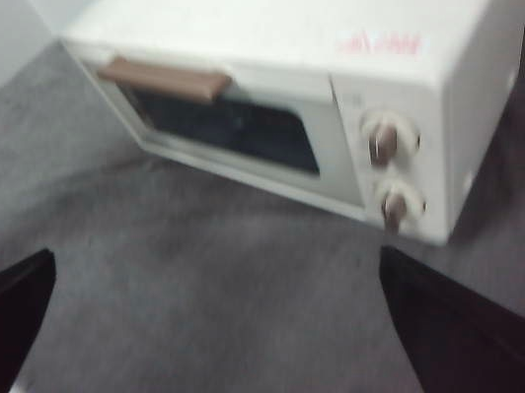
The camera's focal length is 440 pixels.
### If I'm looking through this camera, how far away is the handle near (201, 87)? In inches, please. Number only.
12.7

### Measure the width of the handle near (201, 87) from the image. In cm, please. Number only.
2.1

